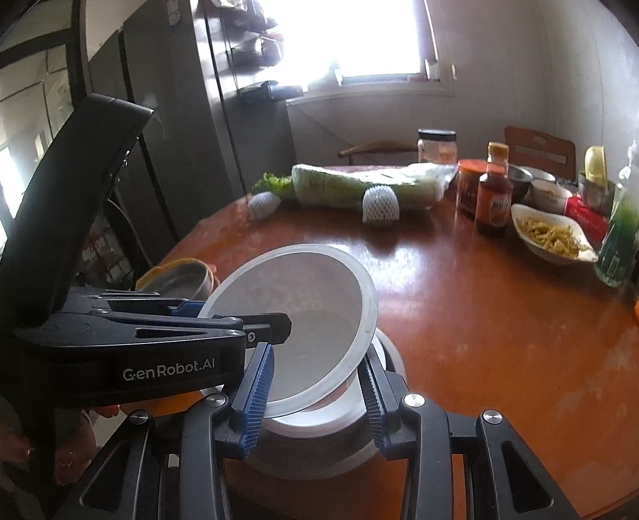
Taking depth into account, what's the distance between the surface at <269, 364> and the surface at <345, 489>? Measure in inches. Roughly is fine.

Roughly 5 in in a straight line.

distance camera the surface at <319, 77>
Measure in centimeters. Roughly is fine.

It's about 125 cm away.

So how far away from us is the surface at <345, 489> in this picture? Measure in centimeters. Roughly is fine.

That's 14 cm.

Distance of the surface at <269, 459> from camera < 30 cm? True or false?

true

